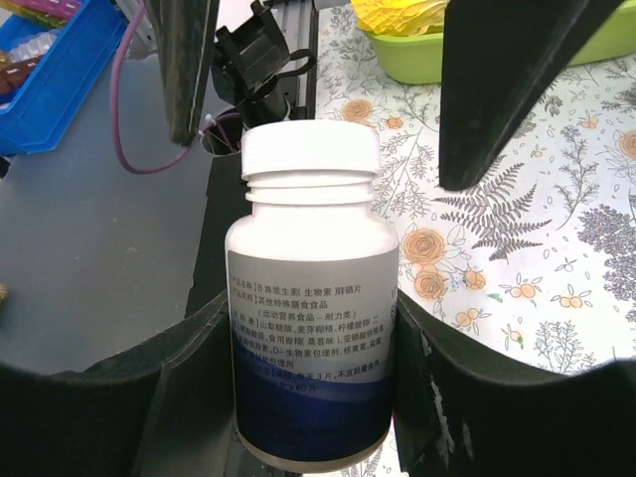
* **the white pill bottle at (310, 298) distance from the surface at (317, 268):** 0.3 in
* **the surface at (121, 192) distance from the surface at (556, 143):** 21.0 in
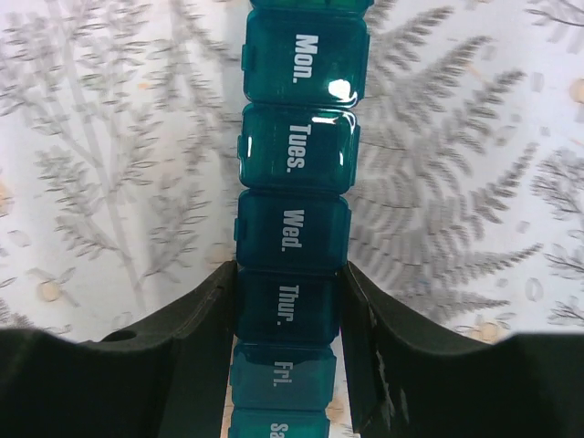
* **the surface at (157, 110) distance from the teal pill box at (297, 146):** 2.4 in
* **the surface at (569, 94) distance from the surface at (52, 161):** 8.2 in
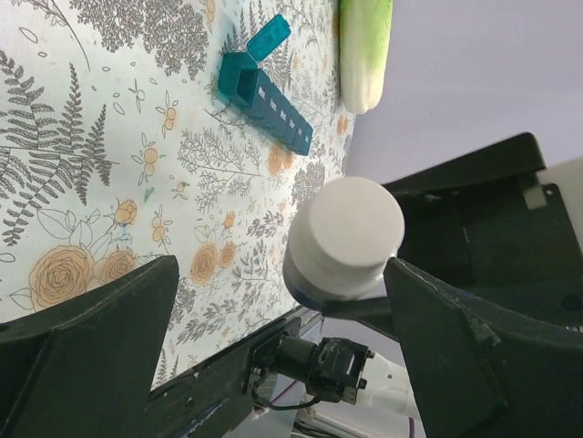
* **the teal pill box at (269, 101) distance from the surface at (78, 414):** 12.5 in
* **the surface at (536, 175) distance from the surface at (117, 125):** 9.7 in
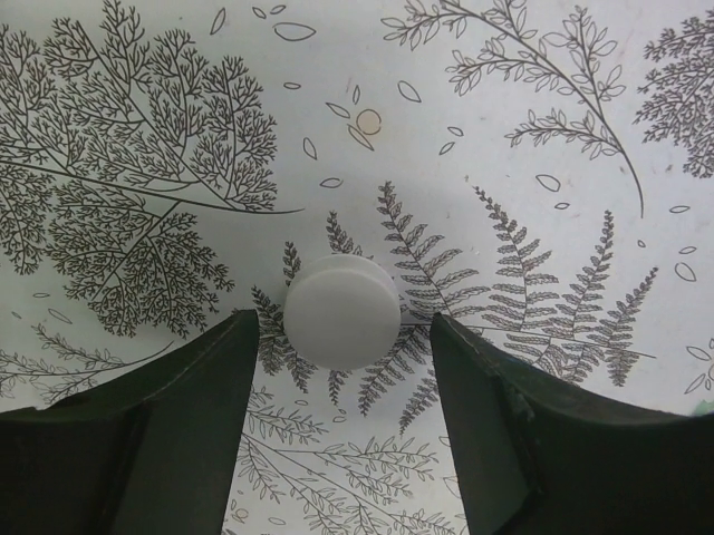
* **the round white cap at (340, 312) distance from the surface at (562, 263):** 3.0 in
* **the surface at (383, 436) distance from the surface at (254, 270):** 3.4 in
